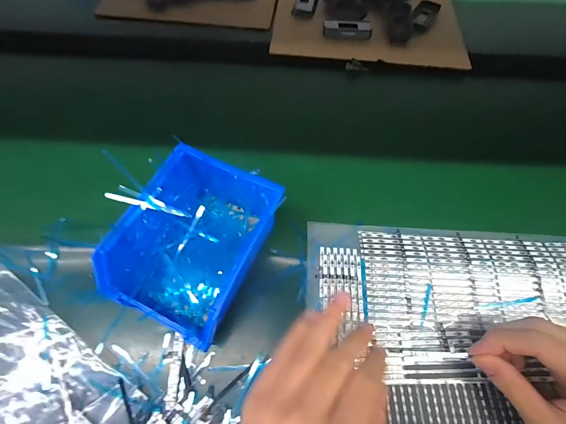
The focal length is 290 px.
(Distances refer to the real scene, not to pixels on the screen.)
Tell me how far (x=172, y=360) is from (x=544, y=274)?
355 millimetres

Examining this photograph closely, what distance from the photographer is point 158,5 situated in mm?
494

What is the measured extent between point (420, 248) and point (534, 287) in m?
0.109

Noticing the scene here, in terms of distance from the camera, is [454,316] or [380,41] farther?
[380,41]

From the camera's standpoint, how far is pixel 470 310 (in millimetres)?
268

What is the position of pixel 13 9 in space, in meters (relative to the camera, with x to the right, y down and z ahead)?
(-0.659, -0.496, 0.702)

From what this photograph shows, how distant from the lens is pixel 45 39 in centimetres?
46.7

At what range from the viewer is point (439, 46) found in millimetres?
443

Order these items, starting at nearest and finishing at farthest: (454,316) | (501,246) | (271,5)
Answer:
1. (454,316)
2. (501,246)
3. (271,5)

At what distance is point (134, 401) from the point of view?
0.232 meters

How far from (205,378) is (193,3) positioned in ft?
1.880

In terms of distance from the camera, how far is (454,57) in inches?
16.90

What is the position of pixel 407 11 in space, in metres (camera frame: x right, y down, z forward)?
(0.198, -0.320, 0.460)

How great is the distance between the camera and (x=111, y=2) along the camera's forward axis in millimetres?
492

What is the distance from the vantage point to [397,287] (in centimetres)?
27.5

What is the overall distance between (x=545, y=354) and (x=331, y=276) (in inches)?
6.29

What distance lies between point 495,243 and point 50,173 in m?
0.521

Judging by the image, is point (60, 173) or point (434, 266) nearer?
point (434, 266)

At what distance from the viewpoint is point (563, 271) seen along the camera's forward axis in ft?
0.912

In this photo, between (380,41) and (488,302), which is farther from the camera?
(380,41)

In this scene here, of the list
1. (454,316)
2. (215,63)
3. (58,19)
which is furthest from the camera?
(58,19)

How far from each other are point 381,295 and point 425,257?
0.194 ft

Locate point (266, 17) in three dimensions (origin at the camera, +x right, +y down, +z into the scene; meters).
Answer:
(-0.027, -0.324, 0.479)
